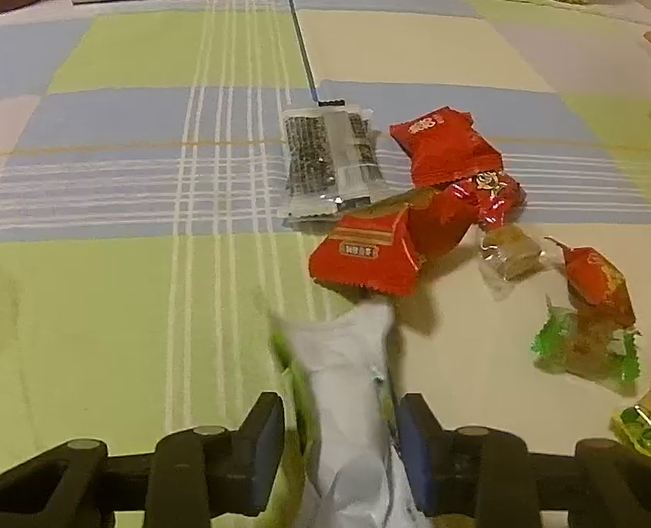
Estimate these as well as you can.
Query: Please determine how far apart the spot at <414, 158> and the spot at <51, 67> are. In m, please.
Result: About 0.274 metres
Query: Please determine how far apart the spot at <43, 361> and the spot at <198, 337> are. In m, please.
Result: About 0.060 metres
Query: Please determine how far apart the spot at <108, 499> and the spot at <272, 519> are. In m, please.
Result: About 0.077 metres
